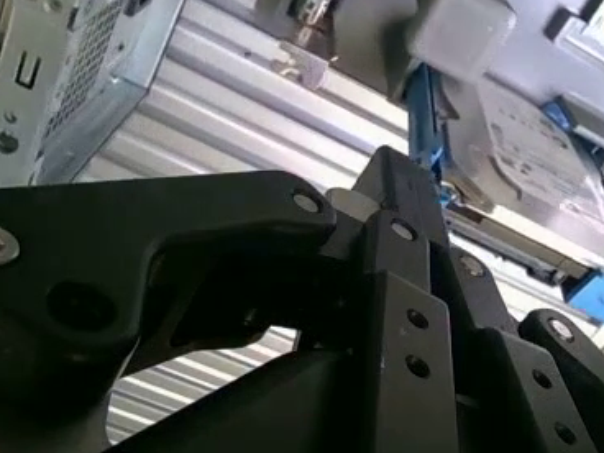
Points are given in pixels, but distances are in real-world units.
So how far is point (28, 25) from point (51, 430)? ~0.151 metres.
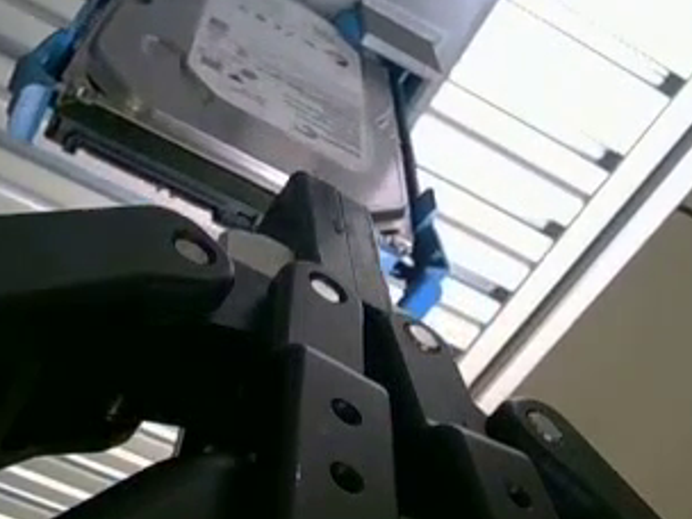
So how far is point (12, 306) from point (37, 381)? ~0.013 metres.
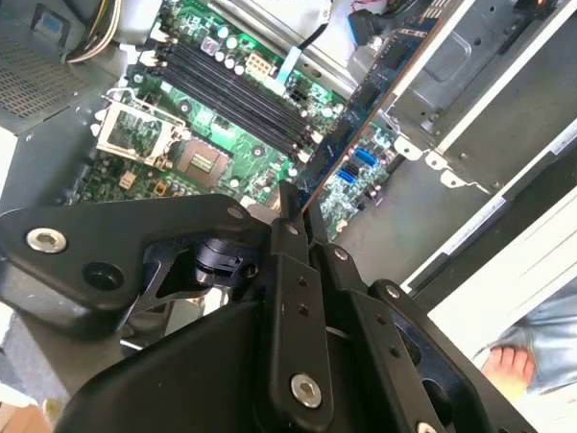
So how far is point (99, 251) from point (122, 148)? ~0.293 metres.
